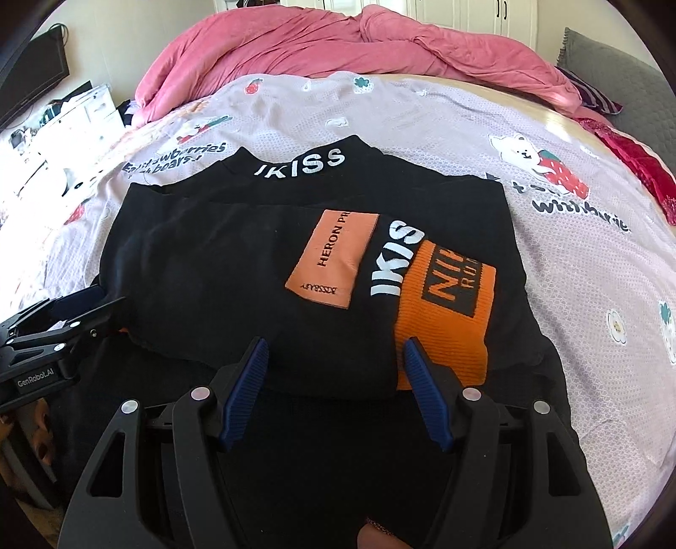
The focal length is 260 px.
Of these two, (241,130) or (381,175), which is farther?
(241,130)

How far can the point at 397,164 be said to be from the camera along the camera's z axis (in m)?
0.23

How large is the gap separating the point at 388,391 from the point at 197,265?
145 millimetres

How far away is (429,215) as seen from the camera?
18.0 cm

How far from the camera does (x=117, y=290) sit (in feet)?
0.50

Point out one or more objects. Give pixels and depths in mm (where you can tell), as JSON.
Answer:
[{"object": "bed sheet", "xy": [592, 262]}, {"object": "orange cuff", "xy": [448, 320], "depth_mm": 123}, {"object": "pink duvet", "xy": [338, 46]}]

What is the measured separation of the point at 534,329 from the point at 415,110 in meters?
0.38

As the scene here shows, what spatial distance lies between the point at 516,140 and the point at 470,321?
0.36m

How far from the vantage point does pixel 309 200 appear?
0.21 metres

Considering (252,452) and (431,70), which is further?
(431,70)

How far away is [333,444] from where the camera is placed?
0.10 metres

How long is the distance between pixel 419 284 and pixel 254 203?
0.16m

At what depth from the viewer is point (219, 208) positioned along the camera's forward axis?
0.690ft

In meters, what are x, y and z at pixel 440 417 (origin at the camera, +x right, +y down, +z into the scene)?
(0.032, 0.042, 0.065)

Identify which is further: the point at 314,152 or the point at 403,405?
the point at 314,152

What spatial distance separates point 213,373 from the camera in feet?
0.41

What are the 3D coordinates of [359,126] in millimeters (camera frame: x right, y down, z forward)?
(32, -208, 311)

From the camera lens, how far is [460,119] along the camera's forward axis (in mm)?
332
